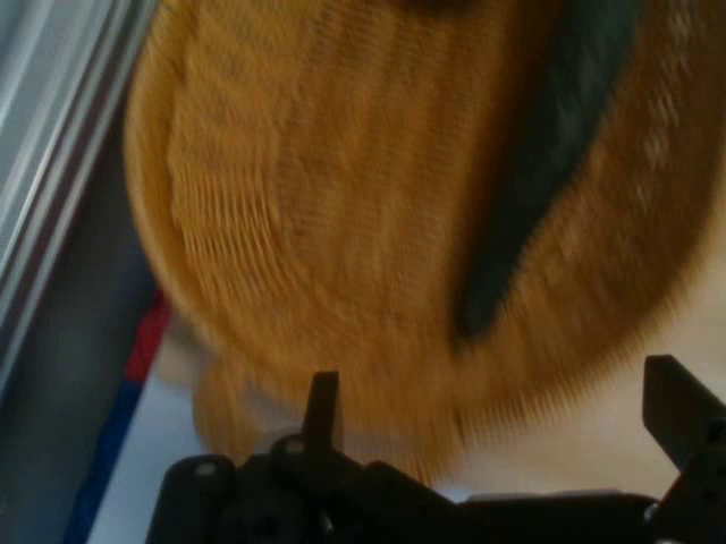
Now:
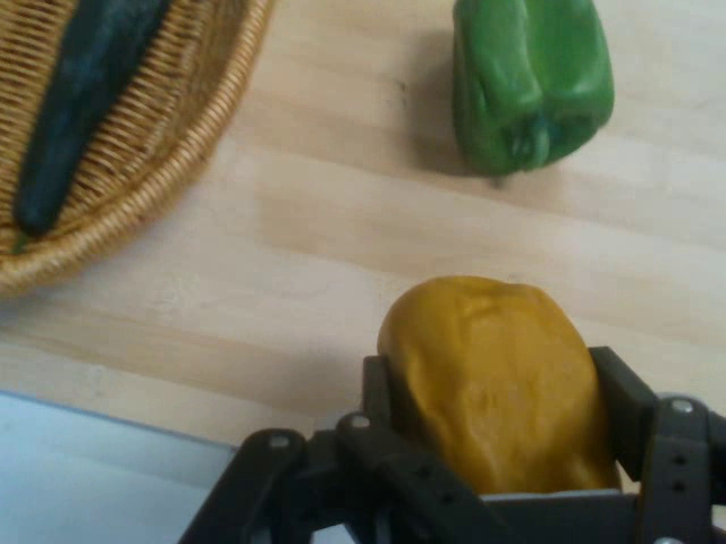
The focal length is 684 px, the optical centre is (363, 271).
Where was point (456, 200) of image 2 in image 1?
out of view
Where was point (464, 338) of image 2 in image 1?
out of view
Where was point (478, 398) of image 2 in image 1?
out of view
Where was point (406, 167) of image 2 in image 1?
out of view
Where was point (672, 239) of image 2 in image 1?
out of view
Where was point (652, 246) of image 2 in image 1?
out of view
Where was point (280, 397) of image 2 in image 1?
out of view
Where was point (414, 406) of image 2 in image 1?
out of view
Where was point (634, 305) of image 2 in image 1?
out of view
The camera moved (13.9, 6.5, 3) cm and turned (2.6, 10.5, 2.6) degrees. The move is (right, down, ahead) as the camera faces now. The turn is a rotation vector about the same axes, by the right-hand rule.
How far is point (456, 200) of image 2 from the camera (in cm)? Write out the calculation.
Match in image 1: out of view, so can't triangulate
Estimated depth ≈ 30.6 cm
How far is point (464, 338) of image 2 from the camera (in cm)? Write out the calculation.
Match in image 1: out of view, so can't triangulate
Estimated depth ≈ 15.9 cm
